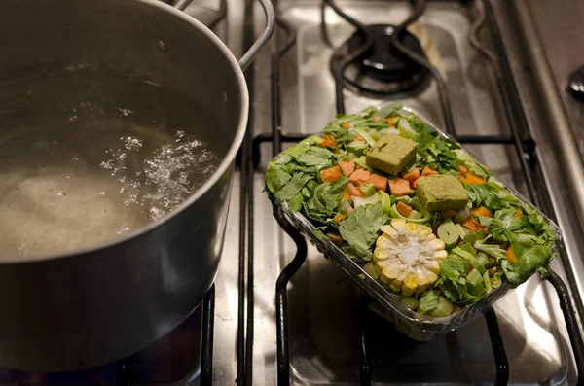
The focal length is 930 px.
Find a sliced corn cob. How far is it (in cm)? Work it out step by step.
Location: (408, 257)
Edge pixels: (394, 219), (420, 292)
Apparent size = sqrt((420 - 394)^2 + (292 - 219)^2) = 77 px
Physical size ≈ 4.7 cm
Depth = focal length * physical size / apparent size = 930 * 4.7 / 77 = 56.8 cm
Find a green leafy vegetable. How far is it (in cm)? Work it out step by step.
Location: (363, 228)
Edge pixels: (354, 251), (377, 202)
Apparent size = sqrt((377 - 354)^2 + (251 - 202)^2) = 54 px
Physical size ≈ 3.3 cm
Depth = focal length * physical size / apparent size = 930 * 3.3 / 54 = 56.8 cm
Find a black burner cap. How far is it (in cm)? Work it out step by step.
Location: (383, 64)
Edge pixels: (336, 52), (428, 76)
Apparent size = sqrt((428 - 336)^2 + (76 - 52)^2) = 95 px
Physical size ≈ 7.7 cm
Depth = focal length * physical size / apparent size = 930 * 7.7 / 95 = 75.4 cm
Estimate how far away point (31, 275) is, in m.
0.46
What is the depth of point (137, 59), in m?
0.65
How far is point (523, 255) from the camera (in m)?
0.57
